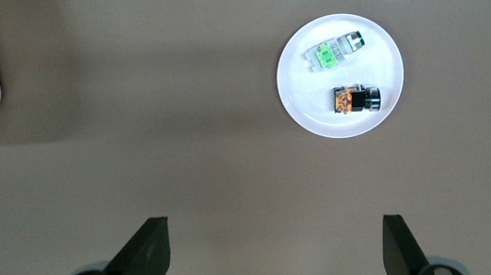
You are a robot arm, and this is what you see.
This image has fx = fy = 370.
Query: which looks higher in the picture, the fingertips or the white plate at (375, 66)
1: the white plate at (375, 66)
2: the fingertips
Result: 1
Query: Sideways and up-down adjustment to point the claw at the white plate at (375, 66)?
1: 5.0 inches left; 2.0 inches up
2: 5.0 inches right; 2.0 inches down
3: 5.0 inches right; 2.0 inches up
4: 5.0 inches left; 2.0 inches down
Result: 3
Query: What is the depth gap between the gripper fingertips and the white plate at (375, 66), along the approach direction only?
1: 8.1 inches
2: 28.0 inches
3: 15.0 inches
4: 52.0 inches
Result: 3
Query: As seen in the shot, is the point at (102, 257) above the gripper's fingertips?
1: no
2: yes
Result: 1
